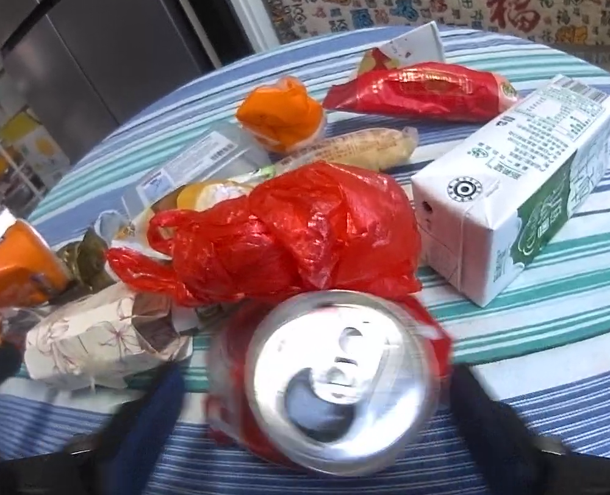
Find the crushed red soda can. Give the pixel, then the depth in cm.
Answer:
(335, 385), 9.4 cm

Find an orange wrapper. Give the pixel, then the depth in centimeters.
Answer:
(280,111), 17.7 centimeters

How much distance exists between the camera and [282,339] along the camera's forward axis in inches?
3.94

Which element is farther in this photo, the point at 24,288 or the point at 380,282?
the point at 24,288

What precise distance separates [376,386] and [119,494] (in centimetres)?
7.1

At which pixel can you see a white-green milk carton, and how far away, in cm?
[518,202], 10.5 cm

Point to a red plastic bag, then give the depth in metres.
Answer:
(292, 233), 0.104 metres

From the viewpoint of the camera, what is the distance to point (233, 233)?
4.29 inches

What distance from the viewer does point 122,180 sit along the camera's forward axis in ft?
1.07

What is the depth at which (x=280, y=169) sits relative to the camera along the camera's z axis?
193 mm

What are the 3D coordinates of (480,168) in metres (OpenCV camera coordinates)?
(0.060, -0.028, 0.118)

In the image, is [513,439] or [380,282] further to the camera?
[380,282]

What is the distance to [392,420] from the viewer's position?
91mm

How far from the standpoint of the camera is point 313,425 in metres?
0.09

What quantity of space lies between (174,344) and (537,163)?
16.2cm

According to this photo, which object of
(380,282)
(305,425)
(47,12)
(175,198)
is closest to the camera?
(305,425)

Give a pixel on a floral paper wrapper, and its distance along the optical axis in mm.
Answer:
[97, 342], 134 mm

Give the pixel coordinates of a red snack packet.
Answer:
(421, 93)

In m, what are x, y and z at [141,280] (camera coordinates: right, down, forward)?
(-0.063, 0.012, 0.135)

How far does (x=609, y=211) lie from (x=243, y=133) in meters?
0.21

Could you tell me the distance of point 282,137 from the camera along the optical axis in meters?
0.19

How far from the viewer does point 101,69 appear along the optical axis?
0.95 meters
